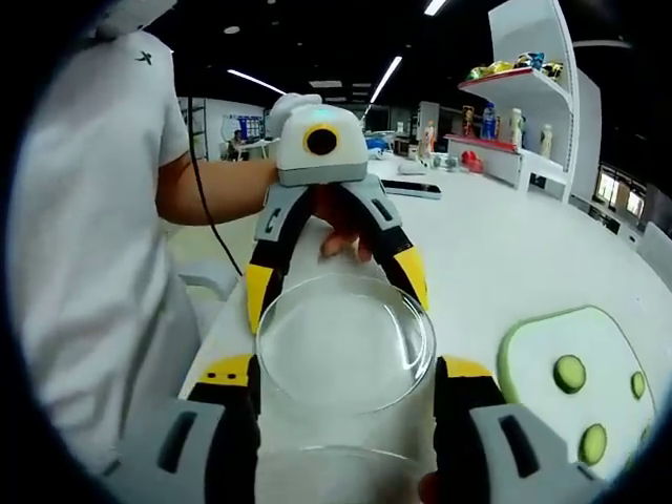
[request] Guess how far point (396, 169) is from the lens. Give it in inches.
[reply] 28.4
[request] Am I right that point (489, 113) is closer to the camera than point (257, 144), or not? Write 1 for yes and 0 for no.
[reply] 1
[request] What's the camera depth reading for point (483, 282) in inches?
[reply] 7.2
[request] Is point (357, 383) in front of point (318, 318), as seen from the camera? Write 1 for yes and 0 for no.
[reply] 1
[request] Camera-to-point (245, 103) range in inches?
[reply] 193.9
